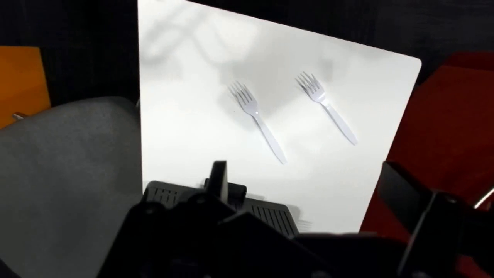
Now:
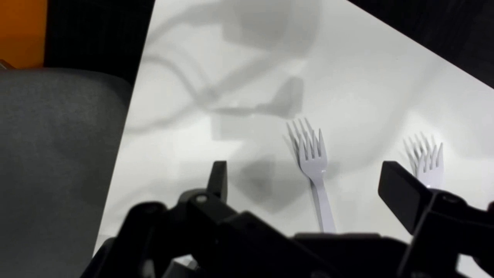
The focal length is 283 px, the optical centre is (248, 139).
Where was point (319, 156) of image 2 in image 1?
[251, 100]
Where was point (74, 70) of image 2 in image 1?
[86, 100]
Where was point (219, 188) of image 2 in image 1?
on the gripper
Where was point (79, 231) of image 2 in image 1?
[122, 215]
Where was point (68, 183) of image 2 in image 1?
[105, 182]
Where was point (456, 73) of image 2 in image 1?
[308, 34]
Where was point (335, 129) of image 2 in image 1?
[255, 82]
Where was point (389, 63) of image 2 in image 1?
[270, 39]
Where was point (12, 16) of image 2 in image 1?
[17, 75]
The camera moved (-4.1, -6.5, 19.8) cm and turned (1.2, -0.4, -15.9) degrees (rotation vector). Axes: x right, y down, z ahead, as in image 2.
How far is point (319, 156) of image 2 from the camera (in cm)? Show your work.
In image 1: (251, 100)
Lens distortion: small
With the camera's turn undone = (251, 100) rotated by (-1.2, 0.4, 15.9) degrees = (263, 109)
Shift in x = 263 − 319 = -56 px
Pixels from centre = 263 − 248 = 15 px
Depth = (focal length × move right − pixels from centre × move ahead) ÷ shift = (283 × (-4.1) − 15 × 19.8) ÷ (-56) = (-1160.3 − 297) ÷ (-56) = -1457.3 ÷ (-56) = 26.0 cm
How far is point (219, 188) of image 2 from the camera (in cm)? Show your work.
In image 1: it moves with the camera, so can't triangulate
Estimated depth ≈ 12.7 cm
